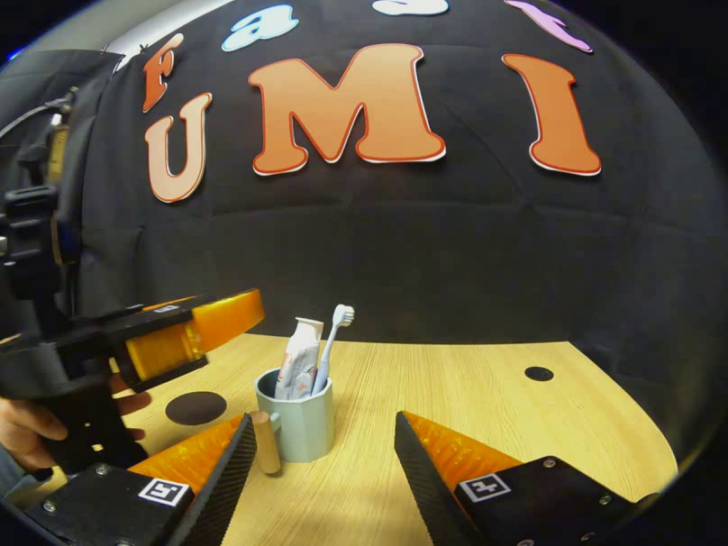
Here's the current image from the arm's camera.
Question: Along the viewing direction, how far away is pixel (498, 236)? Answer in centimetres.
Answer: Around 45.9 centimetres.

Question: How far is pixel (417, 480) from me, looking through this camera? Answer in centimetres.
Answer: Estimated at 9.0 centimetres.

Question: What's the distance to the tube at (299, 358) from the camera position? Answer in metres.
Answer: Roughly 0.239 metres from the viewpoint.

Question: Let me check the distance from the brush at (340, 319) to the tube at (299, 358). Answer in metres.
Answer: The distance is about 0.056 metres.

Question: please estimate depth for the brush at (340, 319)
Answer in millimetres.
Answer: Somewhere near 264 millimetres.

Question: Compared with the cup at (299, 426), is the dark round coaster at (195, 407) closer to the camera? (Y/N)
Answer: N

